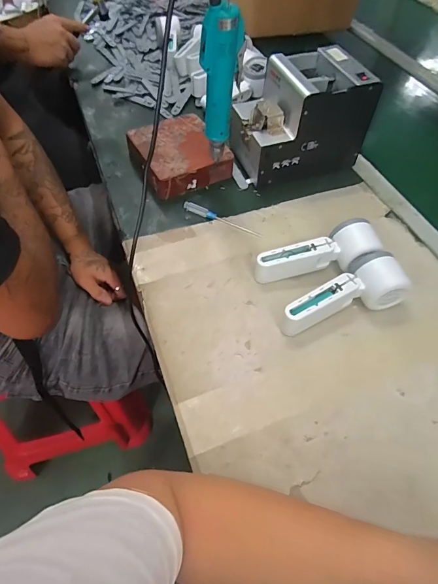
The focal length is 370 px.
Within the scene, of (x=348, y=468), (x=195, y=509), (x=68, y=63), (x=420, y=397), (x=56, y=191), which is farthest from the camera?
(x=68, y=63)

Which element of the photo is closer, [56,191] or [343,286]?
[343,286]

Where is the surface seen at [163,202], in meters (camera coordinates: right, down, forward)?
(-0.085, -0.138, 0.575)

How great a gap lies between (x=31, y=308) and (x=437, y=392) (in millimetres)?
463

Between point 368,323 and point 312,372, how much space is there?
106mm

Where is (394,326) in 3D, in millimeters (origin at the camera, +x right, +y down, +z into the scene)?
(217, 42, 460)

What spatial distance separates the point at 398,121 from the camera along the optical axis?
98.2 cm

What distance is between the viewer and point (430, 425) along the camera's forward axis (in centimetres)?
38.9

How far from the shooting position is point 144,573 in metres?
0.206

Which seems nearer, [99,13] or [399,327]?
[399,327]

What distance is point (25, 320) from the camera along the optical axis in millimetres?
424

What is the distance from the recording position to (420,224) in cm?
55.9

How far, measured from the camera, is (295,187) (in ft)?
2.013

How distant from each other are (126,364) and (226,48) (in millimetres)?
471

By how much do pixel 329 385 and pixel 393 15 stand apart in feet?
4.648

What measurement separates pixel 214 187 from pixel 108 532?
1.640 ft

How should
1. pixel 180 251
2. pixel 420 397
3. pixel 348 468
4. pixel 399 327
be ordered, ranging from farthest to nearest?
1. pixel 180 251
2. pixel 399 327
3. pixel 420 397
4. pixel 348 468

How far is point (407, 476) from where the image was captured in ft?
1.161

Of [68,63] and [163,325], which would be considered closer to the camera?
[163,325]

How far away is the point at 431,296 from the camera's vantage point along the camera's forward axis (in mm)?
475

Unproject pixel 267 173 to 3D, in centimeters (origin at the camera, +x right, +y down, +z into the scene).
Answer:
(7.5, -18.2, 57.2)

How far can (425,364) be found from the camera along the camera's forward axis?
43.2 centimetres

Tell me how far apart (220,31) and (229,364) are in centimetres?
36.7
